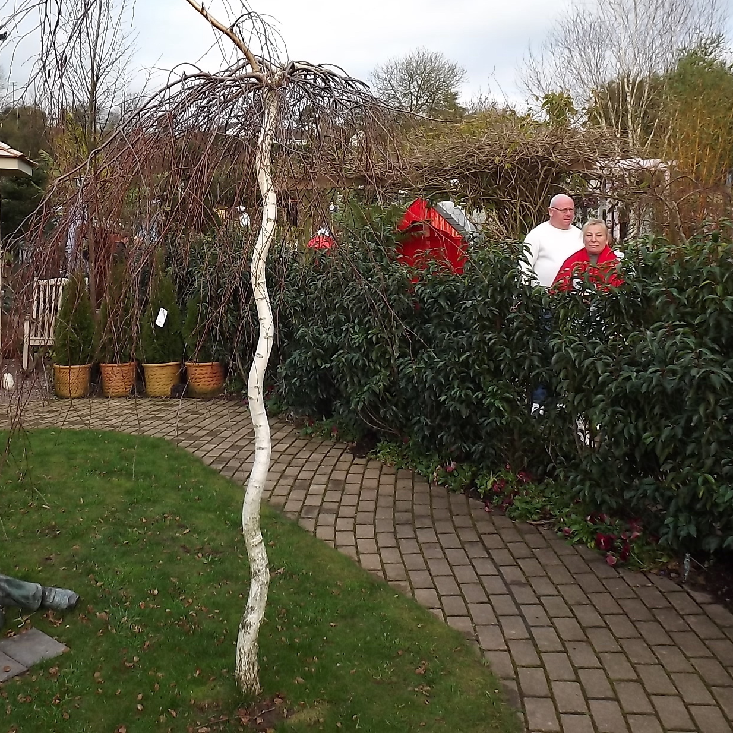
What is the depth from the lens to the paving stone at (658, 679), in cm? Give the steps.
Edges: (637, 664), (676, 692)
Actual size across the view ~ 20.2 cm
Size in pixels = sqrt((676 - 637)**2 + (692 - 664)**2) = 48 px
Focal length ~ 720 px
Depth = focal length * actual size / size in pixels = 720 * 20.2 / 48 = 303.0 cm
